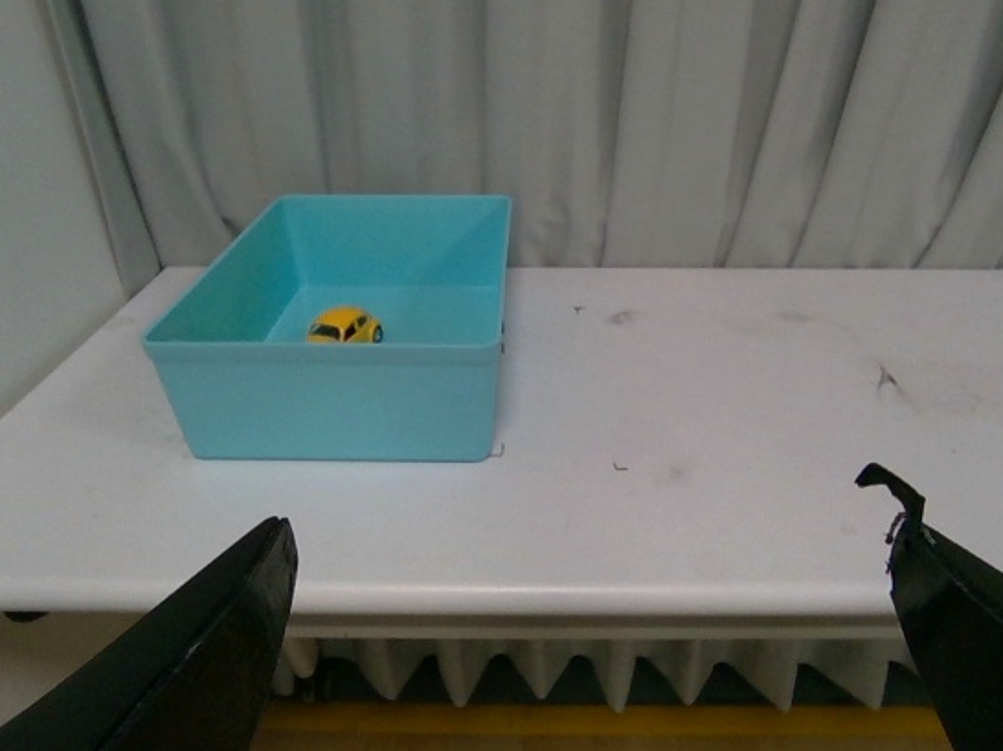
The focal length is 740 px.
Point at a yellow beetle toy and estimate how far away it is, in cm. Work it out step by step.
Location: (348, 327)
Endpoints: (313, 324), (381, 324)
Apparent span = 381 - 313 = 68 px
Physical span ≈ 5.7 cm
Depth = focal length * physical span / apparent span = 740 * 5.7 / 68 = 62.0 cm
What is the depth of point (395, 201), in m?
0.714
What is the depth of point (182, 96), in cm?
69.4
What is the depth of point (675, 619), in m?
0.416
